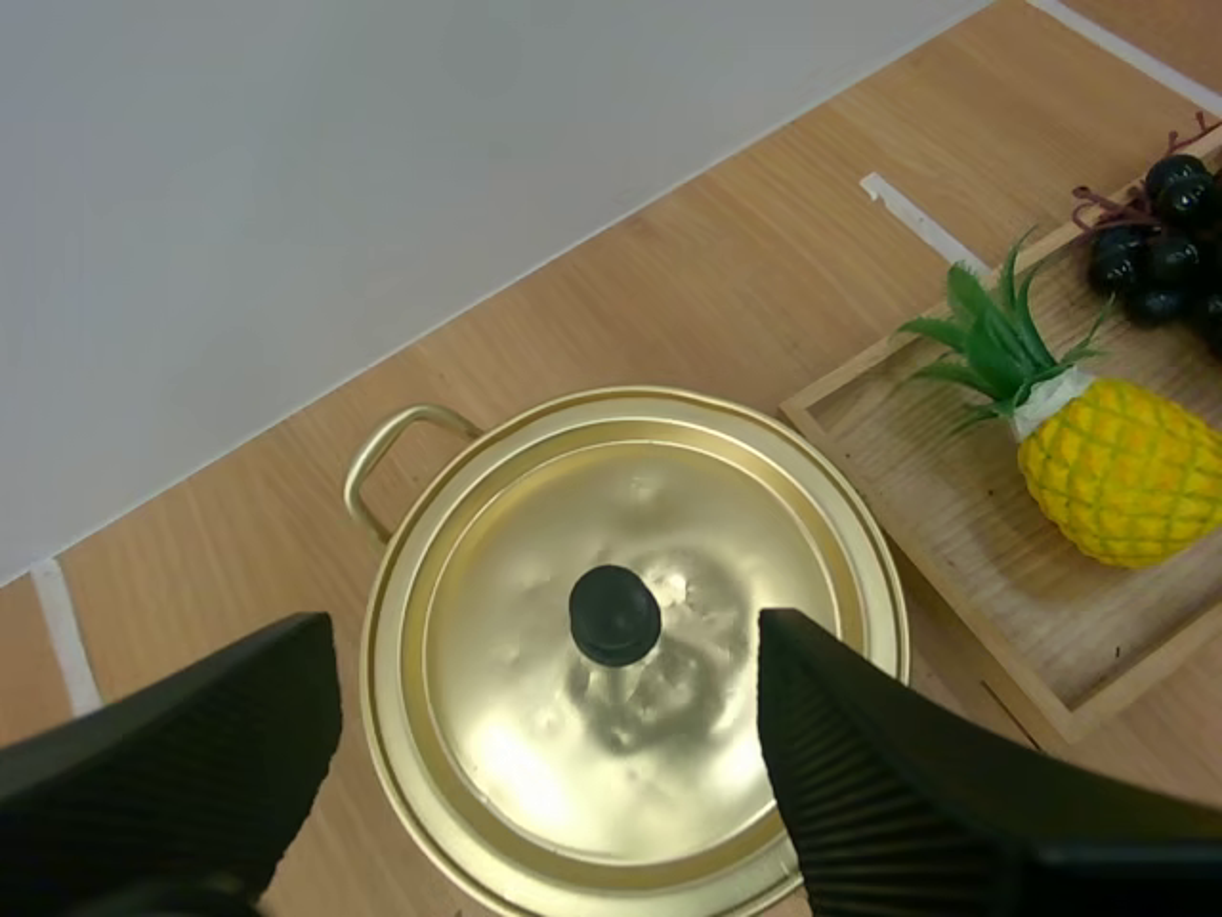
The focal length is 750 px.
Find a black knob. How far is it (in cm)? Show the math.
Position in the image: (613, 606)
Edge pixels: (614, 566), (614, 665)
Size in pixels = 665 - 566 = 99 px
Physical size ≈ 2.9 cm
Distance = focal length × physical size / size in pixels = 750 × 2.9 / 99 = 22.0 cm
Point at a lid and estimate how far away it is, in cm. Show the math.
Position in the image: (621, 753)
Edge pixels: (365, 652), (905, 652)
Size in pixels = 905 - 365 = 540 px
Physical size ≈ 16.8 cm
Distance = focal length × physical size / size in pixels = 750 × 16.8 / 540 = 23.3 cm
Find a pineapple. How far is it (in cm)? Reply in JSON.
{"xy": [1121, 467], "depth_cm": 24.4}
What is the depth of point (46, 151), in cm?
22.5
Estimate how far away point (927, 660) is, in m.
0.285
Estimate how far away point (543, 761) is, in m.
0.222
